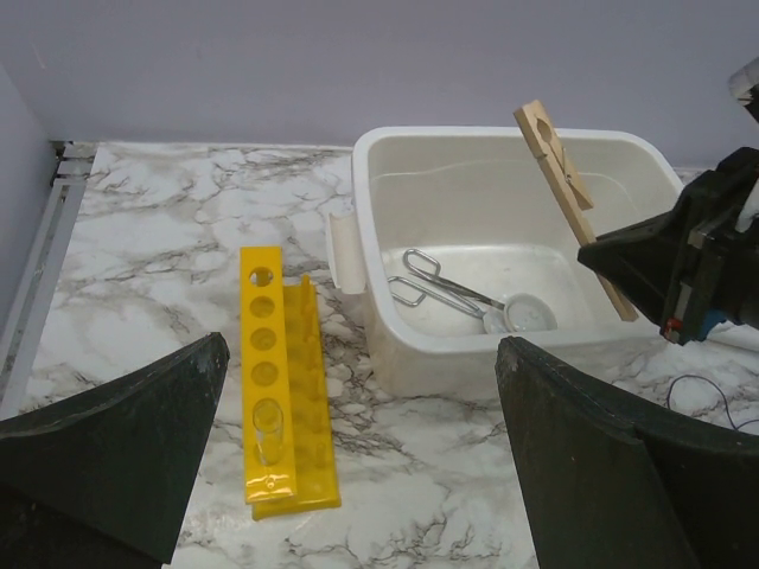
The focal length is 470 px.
How far is the wooden stick at (543, 142) from where the fingertips are?
A. 0.15m
B. 0.25m
B
